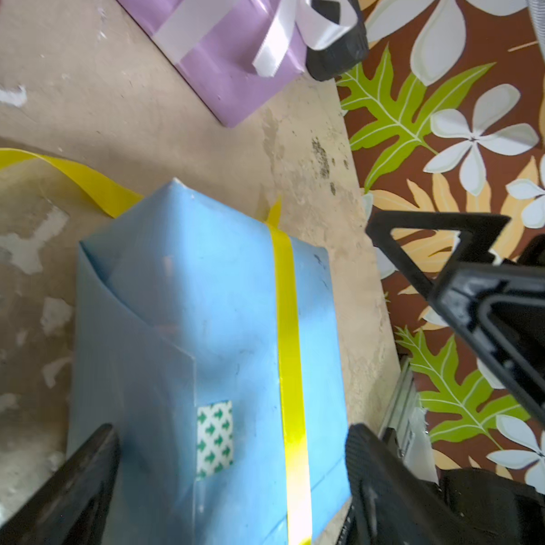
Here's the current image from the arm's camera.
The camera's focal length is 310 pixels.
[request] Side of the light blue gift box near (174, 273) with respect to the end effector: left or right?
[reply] Left
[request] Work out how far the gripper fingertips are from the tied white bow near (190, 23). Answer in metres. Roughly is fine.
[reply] Roughly 0.23 metres
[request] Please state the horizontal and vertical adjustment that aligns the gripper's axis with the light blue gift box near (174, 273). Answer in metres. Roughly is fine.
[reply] 0.02 metres left and 0.04 metres up
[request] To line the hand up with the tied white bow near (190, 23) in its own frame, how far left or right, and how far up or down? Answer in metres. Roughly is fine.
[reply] 0.03 metres left and 0.13 metres up
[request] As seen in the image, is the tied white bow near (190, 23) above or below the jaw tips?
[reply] Above
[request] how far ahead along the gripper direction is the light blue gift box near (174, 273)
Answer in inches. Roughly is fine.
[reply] Roughly 1 inch
